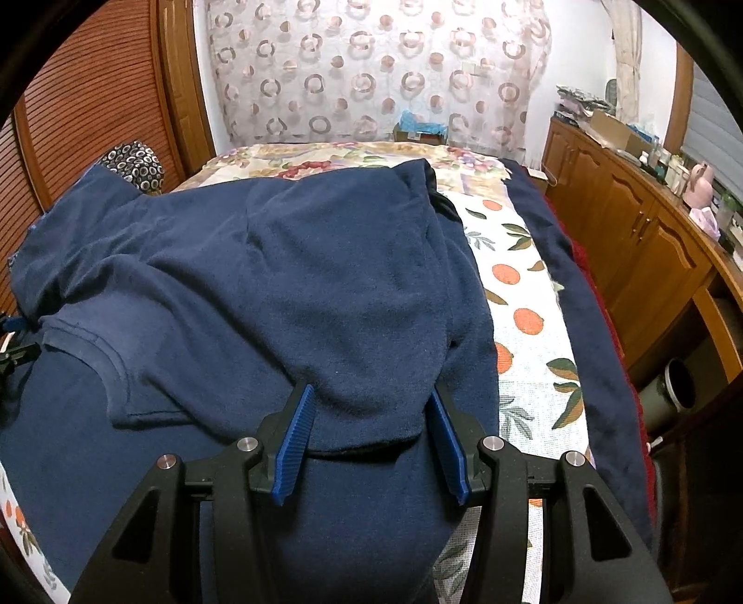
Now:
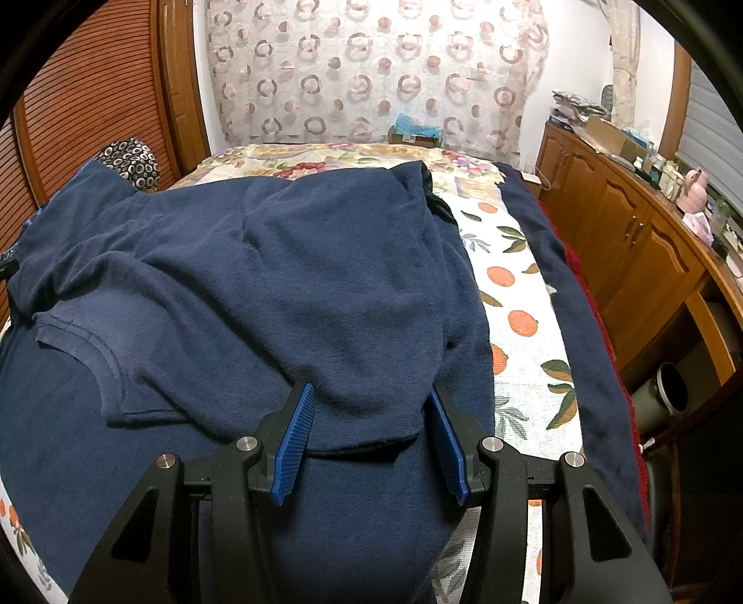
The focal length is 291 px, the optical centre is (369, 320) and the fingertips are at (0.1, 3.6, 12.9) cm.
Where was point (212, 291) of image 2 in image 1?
[216, 293]
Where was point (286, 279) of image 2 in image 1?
[287, 280]
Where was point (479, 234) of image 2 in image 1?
[484, 232]
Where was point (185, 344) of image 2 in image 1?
[189, 346]
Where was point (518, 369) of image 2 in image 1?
[523, 368]
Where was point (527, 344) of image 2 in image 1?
[533, 342]
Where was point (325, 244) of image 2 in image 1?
[326, 245]
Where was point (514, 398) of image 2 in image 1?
[519, 397]
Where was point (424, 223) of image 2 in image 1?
[427, 222]
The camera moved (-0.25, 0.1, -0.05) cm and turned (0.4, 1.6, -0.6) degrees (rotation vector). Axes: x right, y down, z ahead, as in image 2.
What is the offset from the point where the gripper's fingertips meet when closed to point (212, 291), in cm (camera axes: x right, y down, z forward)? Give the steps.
In image 1: (216, 293)
Lens distortion: too large to triangulate
Depth by eye ≈ 15.5 cm
Right of the camera ≈ -9.3 cm
Down from the camera ≈ -1.7 cm
Offset = (right, down, depth) - fingertips = (-9.3, -1.7, 15.5) - (0.1, 3.6, 12.9) = (-9.4, -5.3, 2.6) cm
Between the fingers? no
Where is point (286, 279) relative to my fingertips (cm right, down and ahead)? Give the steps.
In image 1: (287, 280)
Lens distortion: small
Without the rotation = (287, 280) rotated by (-0.4, -1.6, 0.6) degrees = (279, 281)
Parallax in x = 279 - 286 = -7 px, too small to triangulate
Depth by eye ≈ 15.7 cm
Right of the camera ≈ -4.6 cm
Down from the camera ≈ -2.3 cm
Offset = (right, down, depth) - fingertips = (-4.6, -2.3, 15.7) - (0.1, 3.6, 12.9) = (-4.7, -5.9, 2.8) cm
Between the fingers? no
